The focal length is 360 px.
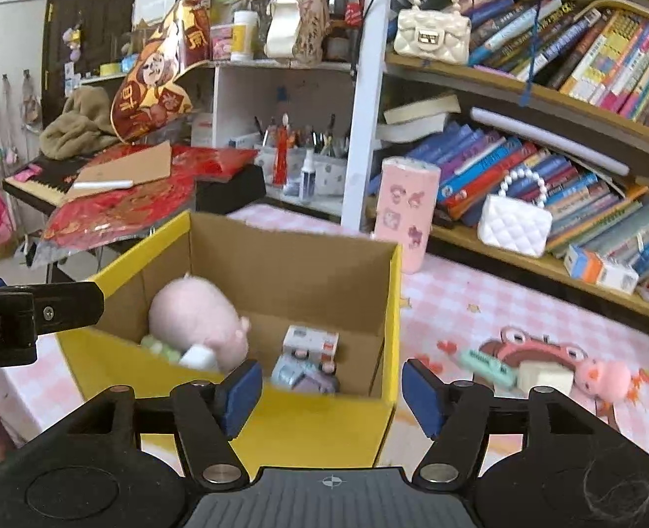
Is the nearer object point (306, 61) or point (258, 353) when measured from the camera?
point (258, 353)

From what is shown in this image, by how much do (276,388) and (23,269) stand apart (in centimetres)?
235.6

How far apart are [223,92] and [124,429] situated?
907 millimetres

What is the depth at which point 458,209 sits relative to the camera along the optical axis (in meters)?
0.65

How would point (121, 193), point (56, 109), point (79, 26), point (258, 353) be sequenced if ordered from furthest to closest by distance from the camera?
point (56, 109), point (79, 26), point (121, 193), point (258, 353)

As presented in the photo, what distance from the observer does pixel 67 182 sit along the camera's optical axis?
77.8 centimetres

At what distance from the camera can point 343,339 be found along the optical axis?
40.3 centimetres

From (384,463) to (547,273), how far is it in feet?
1.51

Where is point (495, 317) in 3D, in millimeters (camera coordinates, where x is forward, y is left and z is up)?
(472, -238, -73)

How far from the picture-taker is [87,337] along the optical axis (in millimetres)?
201

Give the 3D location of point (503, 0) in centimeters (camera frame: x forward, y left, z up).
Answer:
(45.9, -30.3, 45.7)

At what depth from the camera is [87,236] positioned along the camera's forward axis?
0.56m

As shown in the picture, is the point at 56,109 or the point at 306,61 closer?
the point at 306,61

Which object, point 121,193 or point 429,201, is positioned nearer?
point 429,201

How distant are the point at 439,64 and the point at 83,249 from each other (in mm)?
666

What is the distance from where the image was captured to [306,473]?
56 millimetres

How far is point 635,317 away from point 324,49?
799 millimetres

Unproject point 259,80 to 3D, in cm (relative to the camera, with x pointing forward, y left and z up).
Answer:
(90.3, 17.6, 49.8)

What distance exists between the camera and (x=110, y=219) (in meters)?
0.59

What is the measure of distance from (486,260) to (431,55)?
0.40 m

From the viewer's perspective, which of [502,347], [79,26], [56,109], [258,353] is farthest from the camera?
[56,109]

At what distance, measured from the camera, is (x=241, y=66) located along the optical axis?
2.648 feet

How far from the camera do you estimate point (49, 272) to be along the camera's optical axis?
3.648ft
